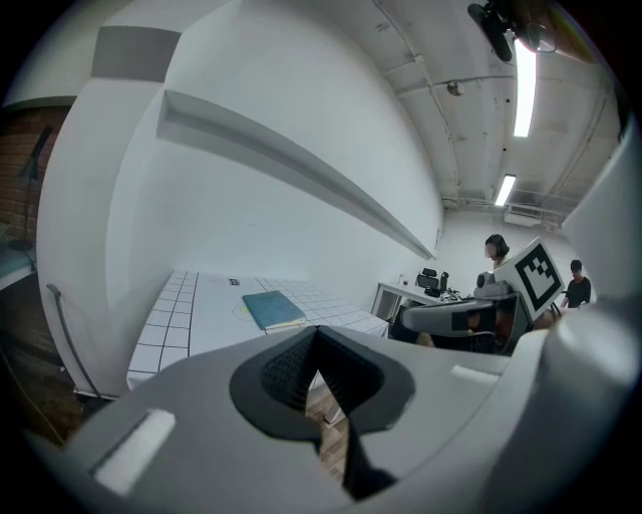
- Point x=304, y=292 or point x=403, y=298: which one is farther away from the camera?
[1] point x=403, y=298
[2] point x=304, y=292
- 1
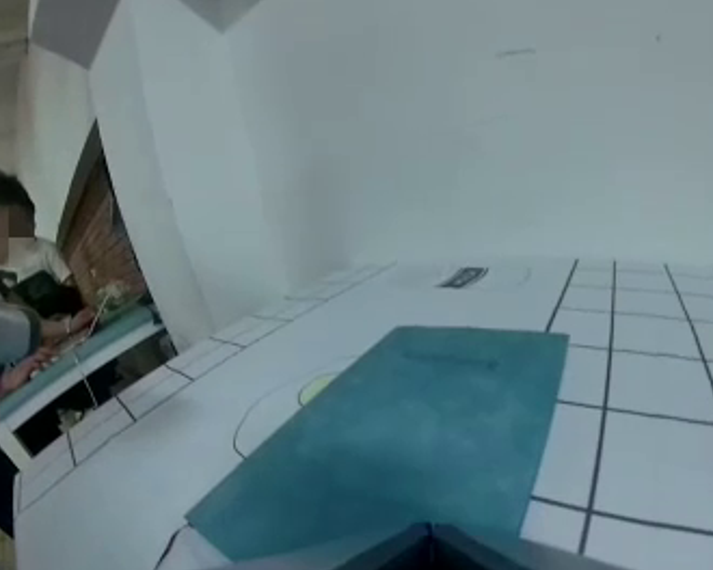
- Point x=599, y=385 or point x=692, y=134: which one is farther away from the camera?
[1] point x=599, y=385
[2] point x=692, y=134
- 2
